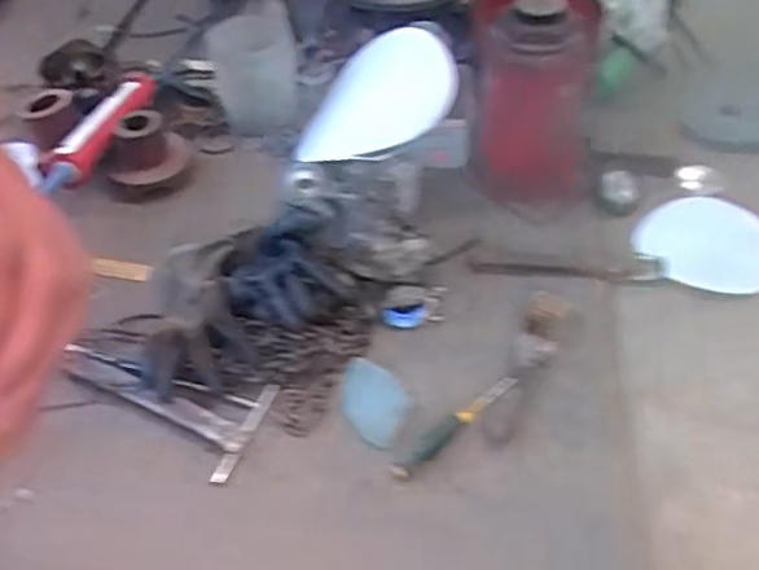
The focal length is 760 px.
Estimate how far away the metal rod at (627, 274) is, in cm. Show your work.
Opposite edges: (469, 268), (665, 268)
Actual size ≈ 22.4 cm
Size in pixels = 665 - 469 = 196 px
Depth = focal length × actual size / size in pixels = 760 × 22.4 / 196 = 86.9 cm
